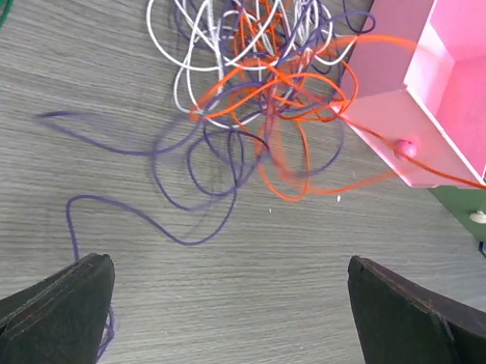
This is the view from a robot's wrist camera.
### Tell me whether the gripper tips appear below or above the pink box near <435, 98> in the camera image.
below

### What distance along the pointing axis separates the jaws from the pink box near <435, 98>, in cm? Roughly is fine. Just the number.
30

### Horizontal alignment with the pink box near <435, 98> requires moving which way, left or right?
right

